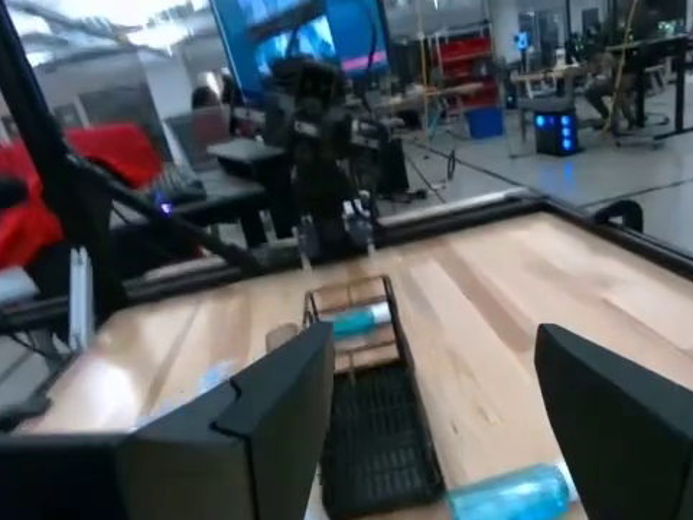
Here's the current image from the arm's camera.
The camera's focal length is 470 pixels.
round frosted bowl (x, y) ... round frosted bowl not found
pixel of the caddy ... [373, 412]
